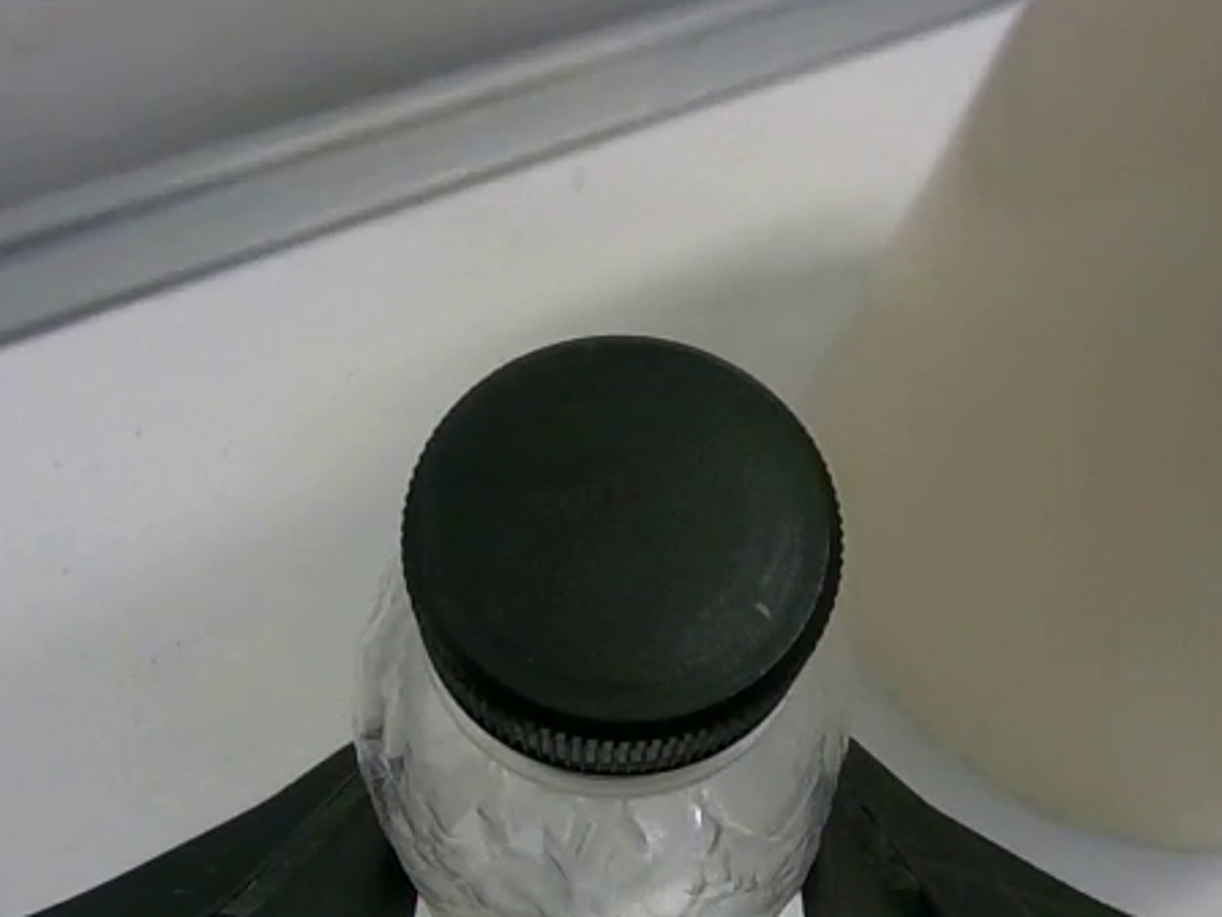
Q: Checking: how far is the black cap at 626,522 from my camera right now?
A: Roughly 83 mm.
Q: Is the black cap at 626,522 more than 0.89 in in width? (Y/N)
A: Y
